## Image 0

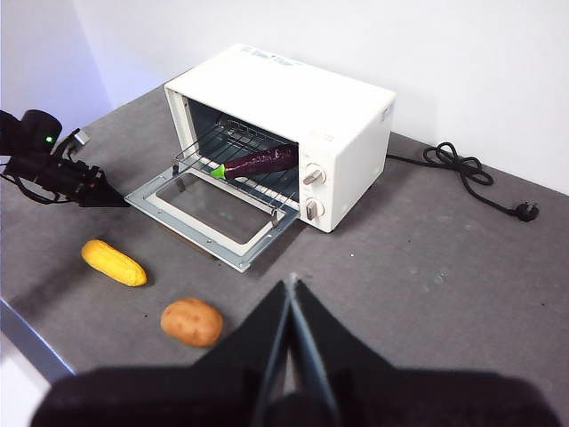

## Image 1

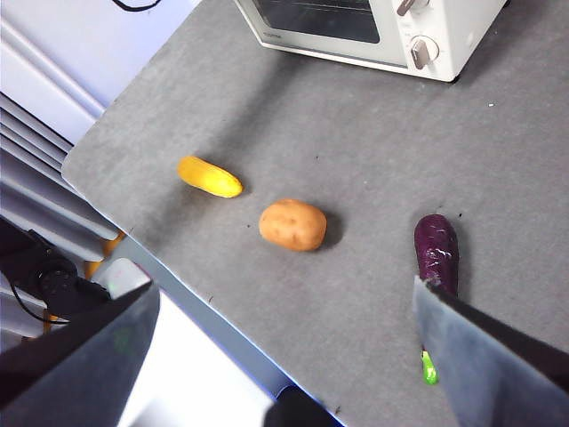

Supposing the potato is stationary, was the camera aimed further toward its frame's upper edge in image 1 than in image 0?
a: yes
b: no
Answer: b: no
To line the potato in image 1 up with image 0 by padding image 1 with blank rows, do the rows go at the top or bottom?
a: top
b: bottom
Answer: a: top
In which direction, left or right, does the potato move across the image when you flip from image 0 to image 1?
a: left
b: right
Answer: b: right
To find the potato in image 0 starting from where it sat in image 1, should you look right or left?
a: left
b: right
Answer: a: left
